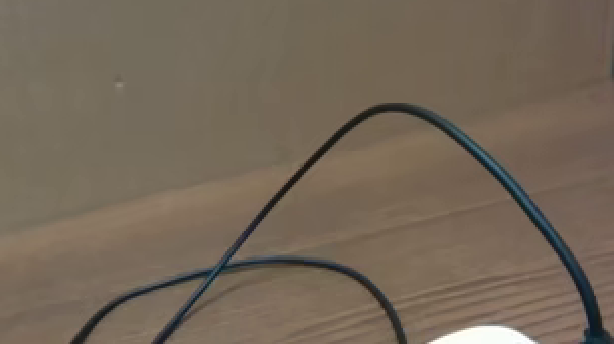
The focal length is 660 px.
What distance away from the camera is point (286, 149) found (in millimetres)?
649

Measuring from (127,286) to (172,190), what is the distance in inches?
6.50

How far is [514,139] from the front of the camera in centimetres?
63.3

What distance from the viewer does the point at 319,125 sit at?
0.651m

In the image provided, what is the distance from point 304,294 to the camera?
0.448 meters

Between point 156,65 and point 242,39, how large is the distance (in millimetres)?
82

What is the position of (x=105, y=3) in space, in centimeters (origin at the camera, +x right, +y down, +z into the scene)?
(-17.5, -14.8, 55.3)

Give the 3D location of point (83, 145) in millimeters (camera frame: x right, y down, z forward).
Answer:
(-209, -25, 589)

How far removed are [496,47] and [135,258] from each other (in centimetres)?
39.9

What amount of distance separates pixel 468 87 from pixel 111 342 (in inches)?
17.02

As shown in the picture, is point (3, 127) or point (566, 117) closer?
point (3, 127)

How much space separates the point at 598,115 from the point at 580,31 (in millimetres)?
92

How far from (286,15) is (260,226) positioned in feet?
0.647

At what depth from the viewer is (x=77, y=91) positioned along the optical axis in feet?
1.872

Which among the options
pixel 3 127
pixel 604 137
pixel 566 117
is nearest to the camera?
pixel 3 127

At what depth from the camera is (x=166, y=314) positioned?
1.448 feet

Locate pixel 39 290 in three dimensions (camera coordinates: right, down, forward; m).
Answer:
(-0.212, 0.095, 0.488)

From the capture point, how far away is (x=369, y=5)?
0.625 meters

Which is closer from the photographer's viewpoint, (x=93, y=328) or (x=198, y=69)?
(x=93, y=328)

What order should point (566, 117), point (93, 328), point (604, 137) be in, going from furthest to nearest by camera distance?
point (566, 117) → point (604, 137) → point (93, 328)

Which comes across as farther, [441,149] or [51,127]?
[441,149]

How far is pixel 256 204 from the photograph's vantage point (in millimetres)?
578

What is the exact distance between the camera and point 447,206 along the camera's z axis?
0.538 meters
